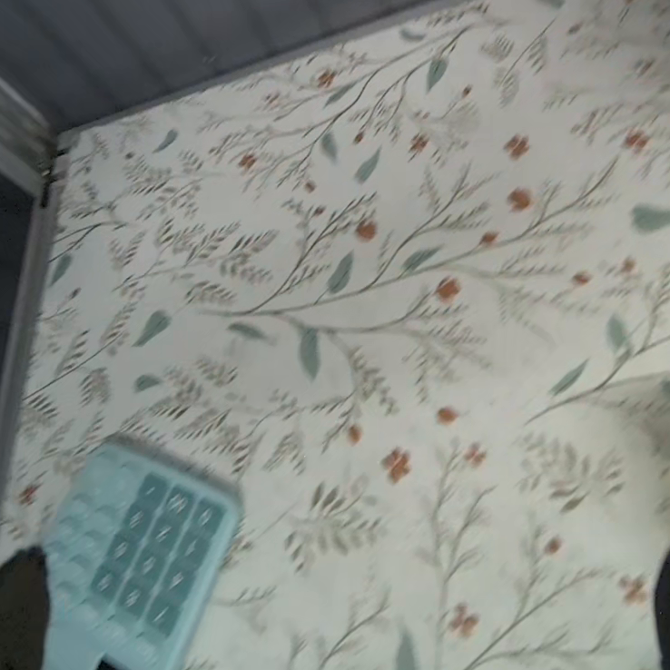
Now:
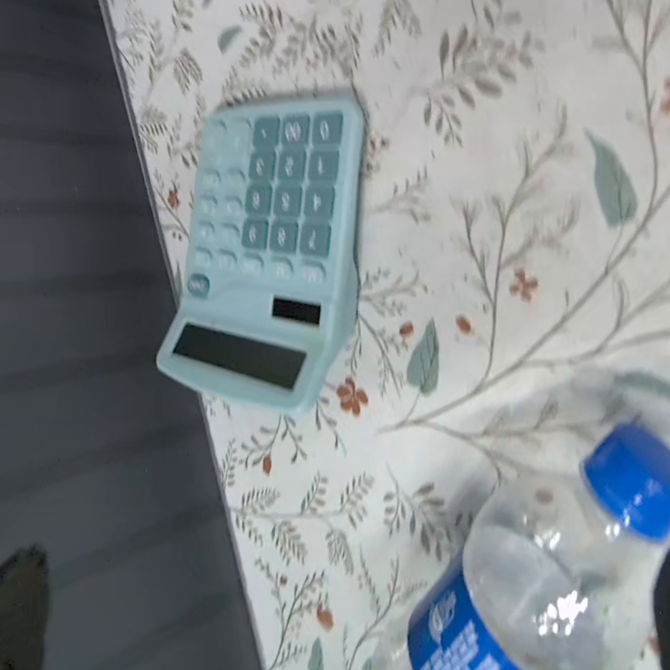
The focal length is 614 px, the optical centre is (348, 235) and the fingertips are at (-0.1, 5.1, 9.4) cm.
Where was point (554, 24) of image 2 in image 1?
[396, 522]
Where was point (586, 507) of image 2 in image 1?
out of view
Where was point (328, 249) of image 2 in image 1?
[170, 629]
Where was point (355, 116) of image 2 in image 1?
[233, 515]
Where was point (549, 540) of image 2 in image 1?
out of view
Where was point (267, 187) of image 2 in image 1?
[134, 542]
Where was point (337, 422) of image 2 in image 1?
out of view
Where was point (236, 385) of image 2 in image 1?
out of view
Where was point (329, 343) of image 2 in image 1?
out of view
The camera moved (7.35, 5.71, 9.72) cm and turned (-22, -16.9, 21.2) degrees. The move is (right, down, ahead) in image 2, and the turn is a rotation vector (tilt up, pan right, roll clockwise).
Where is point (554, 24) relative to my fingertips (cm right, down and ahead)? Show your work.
Same point in image 1: (396, 522)
Lens distortion: small, but non-square pixels can throw off triangulation
Depth by eye ≈ 24.1 cm
Right of the camera ≈ 8.1 cm
Down from the camera ≈ -7.8 cm
From the fingertips = (right, down, depth) − fingertips = (8.1, -7.8, 24.1) − (-0.1, 5.1, 9.4) = (8.2, -12.9, 14.7) cm
Would closing now pinch that exact spot? no
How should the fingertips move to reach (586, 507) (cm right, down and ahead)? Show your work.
Same point in image 1: out of view, so can't triangulate
Depth by eye ≈ 19.8 cm
Right of the camera ≈ 7.7 cm
Down from the camera ≈ 8.2 cm
From the fingertips = (right, down, depth) − fingertips = (7.7, 8.2, 19.8) − (-0.1, 5.1, 9.4) = (7.8, 3.1, 10.4) cm
Would closing now pinch that exact spot? no
